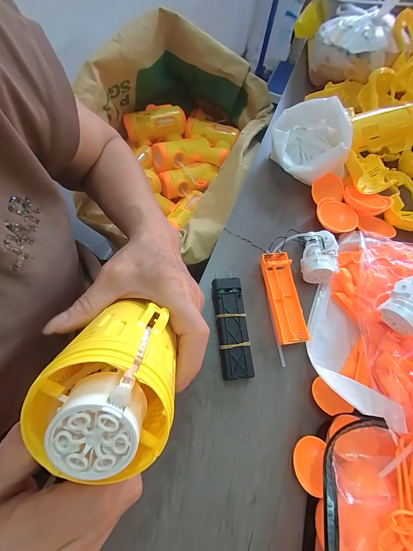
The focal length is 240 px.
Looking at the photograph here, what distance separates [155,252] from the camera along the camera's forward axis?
7.36 inches

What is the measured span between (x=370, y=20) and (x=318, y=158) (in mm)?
313

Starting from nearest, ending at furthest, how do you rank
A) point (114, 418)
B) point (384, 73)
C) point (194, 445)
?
point (114, 418) < point (194, 445) < point (384, 73)

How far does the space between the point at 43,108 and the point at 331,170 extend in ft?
1.15

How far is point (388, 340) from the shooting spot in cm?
25.7

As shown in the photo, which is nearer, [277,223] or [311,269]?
[311,269]

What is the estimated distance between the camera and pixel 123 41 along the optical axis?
1.368 ft

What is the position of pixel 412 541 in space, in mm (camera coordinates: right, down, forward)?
(164, 211, 190)

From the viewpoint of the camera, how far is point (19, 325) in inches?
6.83

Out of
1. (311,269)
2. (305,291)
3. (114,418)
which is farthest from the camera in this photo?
(305,291)

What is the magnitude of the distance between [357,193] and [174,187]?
343 mm

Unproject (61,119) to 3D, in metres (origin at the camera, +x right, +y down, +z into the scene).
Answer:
(-0.121, -0.130, 0.199)

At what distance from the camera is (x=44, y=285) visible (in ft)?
0.61

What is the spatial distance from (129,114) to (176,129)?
0.345 feet

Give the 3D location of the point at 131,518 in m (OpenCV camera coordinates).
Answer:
(-0.065, 0.212, 0.209)

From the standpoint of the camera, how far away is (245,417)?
0.807ft

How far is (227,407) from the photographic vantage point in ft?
0.81

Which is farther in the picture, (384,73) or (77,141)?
(384,73)

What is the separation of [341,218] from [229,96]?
0.41m

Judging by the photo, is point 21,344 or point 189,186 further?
point 189,186

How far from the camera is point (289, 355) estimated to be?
0.901 ft

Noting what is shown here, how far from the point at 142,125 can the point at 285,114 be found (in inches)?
12.96

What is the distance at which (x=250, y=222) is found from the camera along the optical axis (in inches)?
13.51
